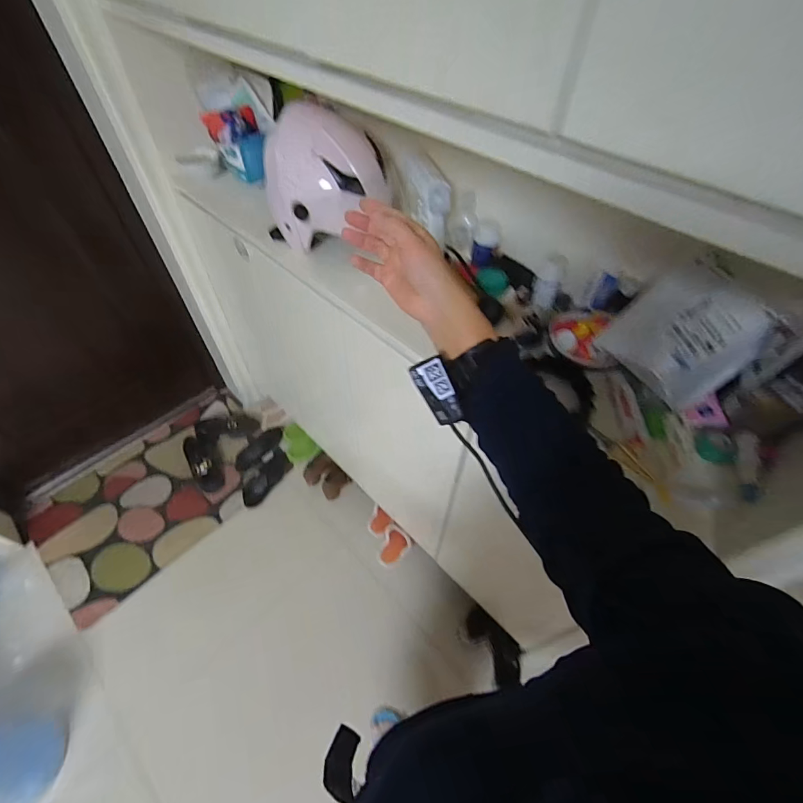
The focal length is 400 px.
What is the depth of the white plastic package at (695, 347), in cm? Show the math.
Opposite edges: (730, 281), (645, 385)
Physical size across the view ≈ 19.6 cm
Size in pixels = √((730 - 645)² + (385 - 281)²) = 134 px
Depth = focal length · physical size / size in pixels = 400 · 19.6 / 134 = 58.5 cm
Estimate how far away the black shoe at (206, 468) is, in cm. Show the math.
Opposite edges: (194, 435), (215, 493)
Physical size across the view ≈ 24.2 cm
Size in pixels = √((215 - 194)² + (493 - 435)²) = 62 px
Depth = focal length · physical size / size in pixels = 400 · 24.2 / 62 = 156.1 cm
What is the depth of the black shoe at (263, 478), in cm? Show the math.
Opposite edges: (286, 454), (243, 503)
Physical size across the view ≈ 25.3 cm
Size in pixels = √((286 - 243)² + (503 - 454)²) = 65 px
Depth = focal length · physical size / size in pixels = 400 · 25.3 / 65 = 155.7 cm
